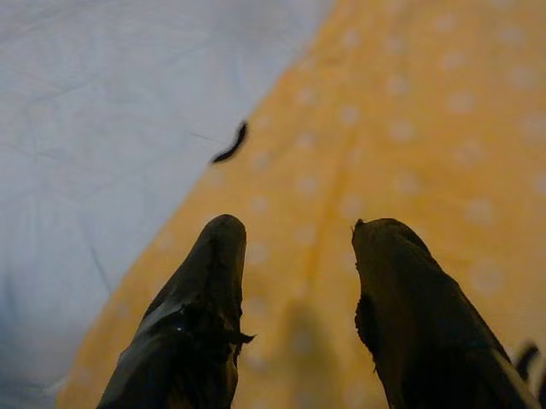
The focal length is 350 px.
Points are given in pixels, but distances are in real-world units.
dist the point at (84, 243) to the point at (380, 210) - 17 cm
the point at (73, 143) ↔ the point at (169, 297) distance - 22 cm
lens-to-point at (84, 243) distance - 20 cm
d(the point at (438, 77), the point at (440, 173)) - 6 cm
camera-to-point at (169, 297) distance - 7 cm
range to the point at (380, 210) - 17 cm
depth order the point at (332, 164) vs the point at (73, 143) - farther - The point at (73, 143)
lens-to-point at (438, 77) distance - 19 cm
